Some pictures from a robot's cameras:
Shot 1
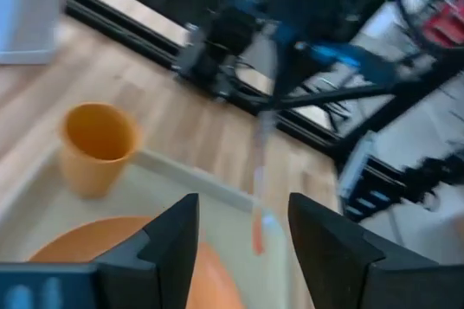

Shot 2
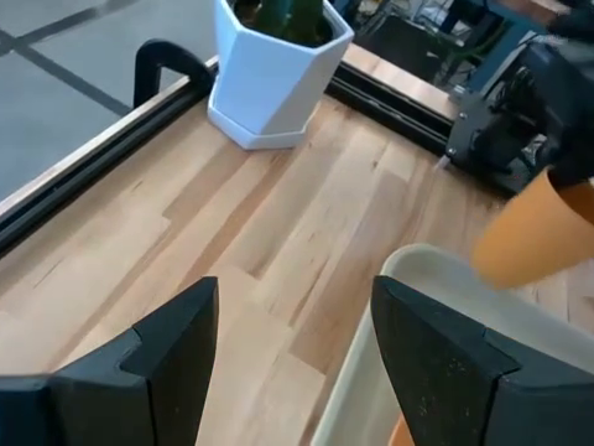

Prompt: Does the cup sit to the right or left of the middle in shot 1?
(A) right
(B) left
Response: B

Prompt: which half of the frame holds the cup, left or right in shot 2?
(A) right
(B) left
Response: A

